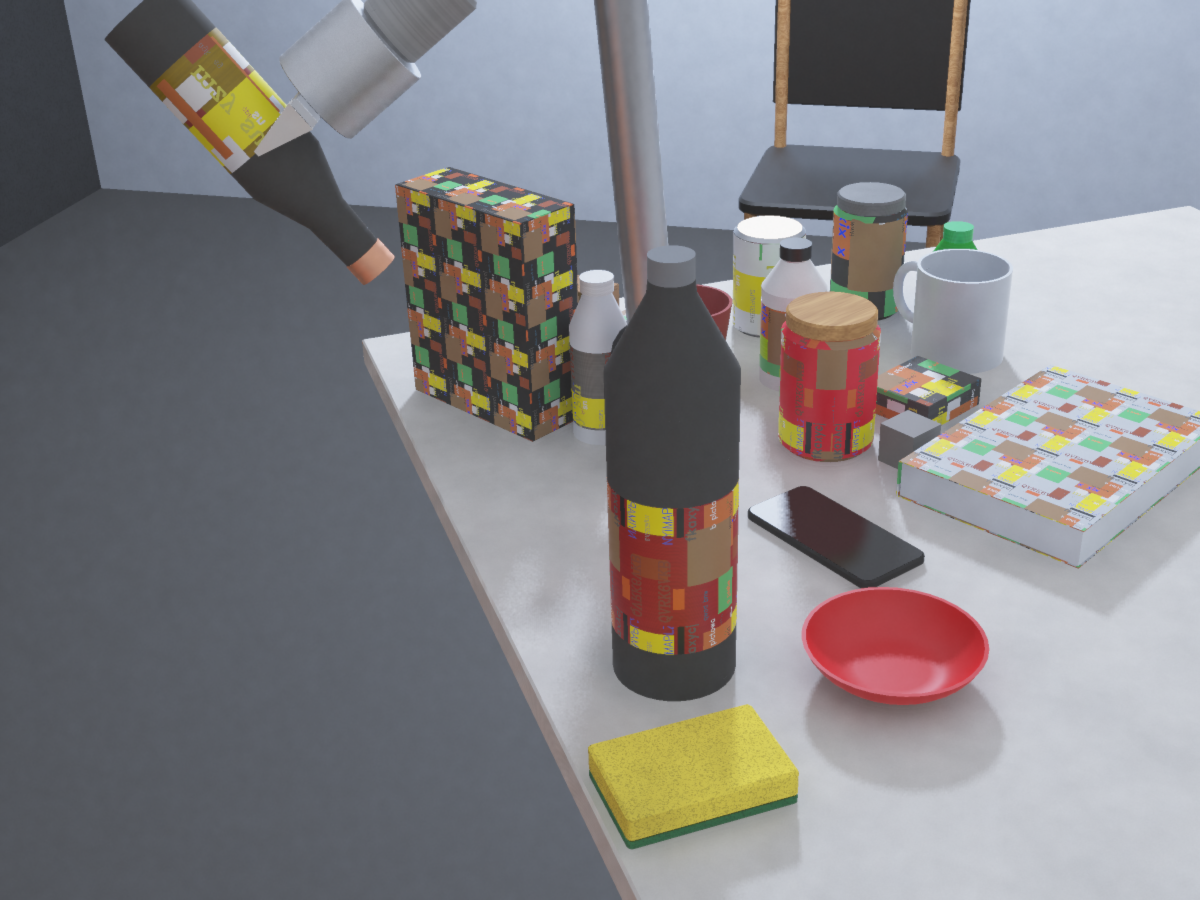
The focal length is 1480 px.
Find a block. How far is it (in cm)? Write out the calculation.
Pixel: (905, 436)
Opposite edges: (878, 454), (924, 417)
Size in the image = √((924 - 878)² + (454 - 417)²) = 59 px
Physical size ≈ 5.1 cm
Distance = focal length · physical size / size in the image = 1480 · 5.1 / 59 = 127.9 cm
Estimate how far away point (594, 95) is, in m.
4.168
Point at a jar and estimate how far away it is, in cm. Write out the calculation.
Pixel: (829, 376)
Opposite edges: (826, 461), (832, 292)
Size in the image = √((832 - 826)² + (461 - 292)²) = 169 px
Physical size ≈ 14.8 cm
Distance = focal length · physical size / size in the image = 1480 · 14.8 / 169 = 129.6 cm
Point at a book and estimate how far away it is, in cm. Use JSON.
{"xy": [1056, 463], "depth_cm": 122.2}
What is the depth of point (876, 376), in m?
1.286
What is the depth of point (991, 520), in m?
1.191
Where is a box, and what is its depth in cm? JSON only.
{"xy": [926, 390], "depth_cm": 136.0}
